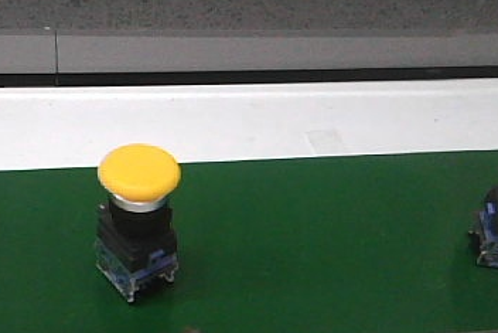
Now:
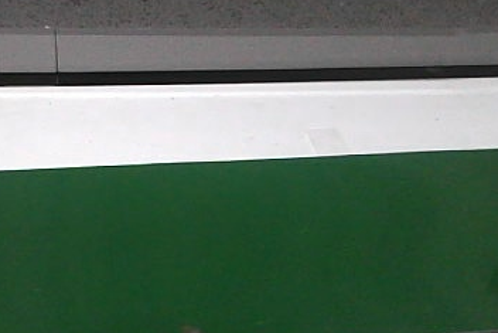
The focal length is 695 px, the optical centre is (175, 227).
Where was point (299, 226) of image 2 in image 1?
[298, 226]
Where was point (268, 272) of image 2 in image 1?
[267, 272]
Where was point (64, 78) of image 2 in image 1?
[64, 79]
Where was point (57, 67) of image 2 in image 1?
[57, 68]
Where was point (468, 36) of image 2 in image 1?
[468, 37]
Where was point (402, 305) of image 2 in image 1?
[401, 305]
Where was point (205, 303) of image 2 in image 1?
[205, 303]
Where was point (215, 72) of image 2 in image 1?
[215, 73]
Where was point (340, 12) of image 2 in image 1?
[339, 13]
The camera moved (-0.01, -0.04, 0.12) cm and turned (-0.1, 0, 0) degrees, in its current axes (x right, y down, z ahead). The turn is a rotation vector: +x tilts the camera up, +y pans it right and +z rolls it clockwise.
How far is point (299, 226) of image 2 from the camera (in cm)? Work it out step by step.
In image 1: (298, 226)
Lens distortion: small
With the camera's turn undone = (298, 226) rotated by (0.1, 0, 0) degrees = (298, 225)
Shift in x = 298 - 299 = -1 px, too small to triangulate
Depth ≈ 41.4 cm
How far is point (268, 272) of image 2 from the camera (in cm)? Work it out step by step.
In image 1: (267, 272)
Lens distortion: small
With the camera's turn undone = (267, 272) rotated by (0.1, 0, 0) degrees = (267, 271)
Shift in x = 267 - 268 = -1 px, too small to triangulate
Depth ≈ 38.3 cm
